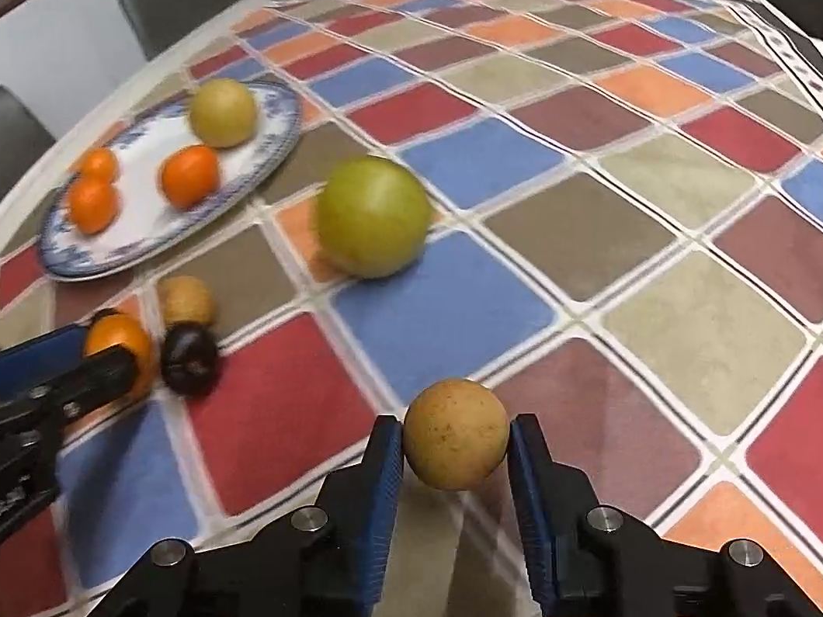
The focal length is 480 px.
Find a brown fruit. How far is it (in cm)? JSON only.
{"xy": [456, 444], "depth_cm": 10.5}
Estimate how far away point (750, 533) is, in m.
0.119
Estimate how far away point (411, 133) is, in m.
0.275
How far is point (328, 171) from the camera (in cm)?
25.7
